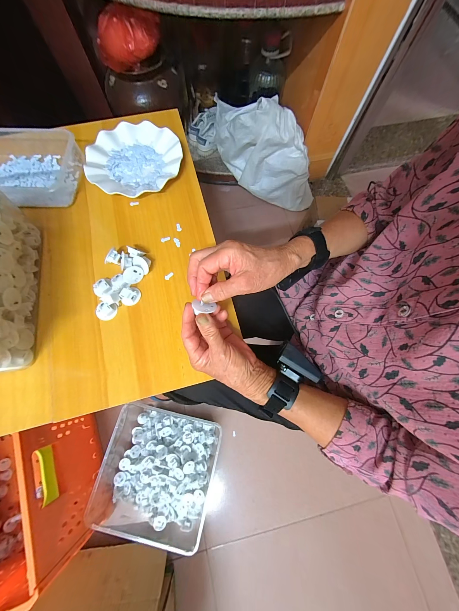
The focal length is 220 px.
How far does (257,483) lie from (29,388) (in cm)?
74.4

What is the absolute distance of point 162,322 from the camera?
366 mm

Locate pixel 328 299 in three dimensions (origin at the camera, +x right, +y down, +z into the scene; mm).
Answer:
(149, -8, 330)

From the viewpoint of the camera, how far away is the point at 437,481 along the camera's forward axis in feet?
0.697

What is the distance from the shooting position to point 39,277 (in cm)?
38.1

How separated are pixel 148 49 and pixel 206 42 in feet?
0.938

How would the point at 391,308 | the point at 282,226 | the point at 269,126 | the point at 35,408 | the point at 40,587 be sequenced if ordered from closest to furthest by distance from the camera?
the point at 391,308 < the point at 35,408 < the point at 40,587 < the point at 269,126 < the point at 282,226

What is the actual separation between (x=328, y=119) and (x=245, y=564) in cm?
160.4

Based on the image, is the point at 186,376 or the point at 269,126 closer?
the point at 186,376

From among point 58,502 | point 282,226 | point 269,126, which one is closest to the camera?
point 58,502

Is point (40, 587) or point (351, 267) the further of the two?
point (40, 587)

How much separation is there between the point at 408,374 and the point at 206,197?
1.074 m

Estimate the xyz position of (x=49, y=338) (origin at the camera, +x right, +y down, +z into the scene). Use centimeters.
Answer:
(-28.9, 5.3, 35.5)

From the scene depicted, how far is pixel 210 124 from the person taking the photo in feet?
3.403

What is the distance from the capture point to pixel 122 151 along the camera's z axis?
46.0 centimetres

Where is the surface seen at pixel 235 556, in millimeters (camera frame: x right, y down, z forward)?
(19, 838, 736)

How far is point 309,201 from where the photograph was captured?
1.000 m

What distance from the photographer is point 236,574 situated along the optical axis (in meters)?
0.709

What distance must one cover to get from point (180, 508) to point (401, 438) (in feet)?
2.116

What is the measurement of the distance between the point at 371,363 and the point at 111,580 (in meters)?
0.851

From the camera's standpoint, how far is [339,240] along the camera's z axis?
1.035ft

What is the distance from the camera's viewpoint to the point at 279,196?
39.15 inches

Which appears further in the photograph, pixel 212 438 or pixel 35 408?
pixel 212 438
